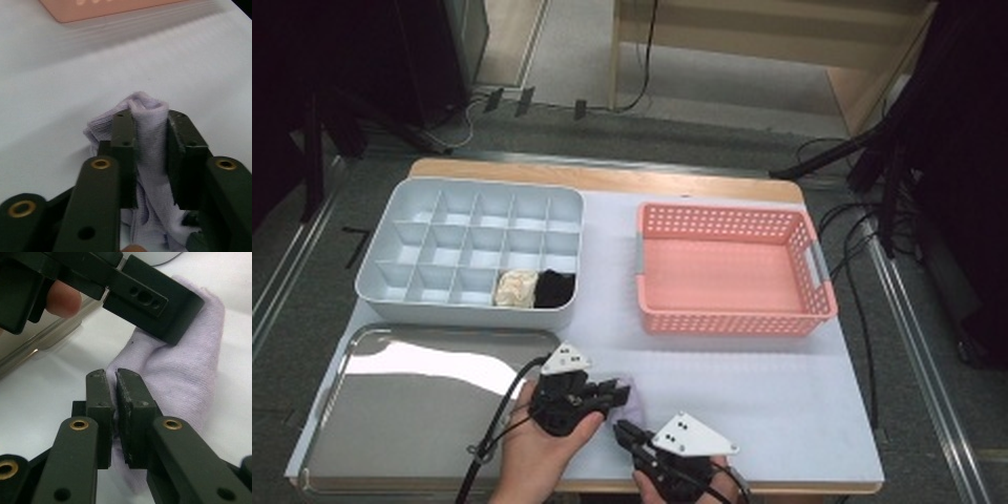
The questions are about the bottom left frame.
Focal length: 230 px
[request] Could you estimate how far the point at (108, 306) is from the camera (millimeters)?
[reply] 97 millimeters.
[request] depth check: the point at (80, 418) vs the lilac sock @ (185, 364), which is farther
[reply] The lilac sock @ (185, 364).
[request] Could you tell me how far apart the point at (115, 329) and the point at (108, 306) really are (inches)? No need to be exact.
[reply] 3 inches.
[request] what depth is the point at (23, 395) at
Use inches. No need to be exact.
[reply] 6 inches.
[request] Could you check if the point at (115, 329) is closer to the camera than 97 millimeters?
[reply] No.
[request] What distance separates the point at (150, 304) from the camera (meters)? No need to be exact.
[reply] 0.10 meters.
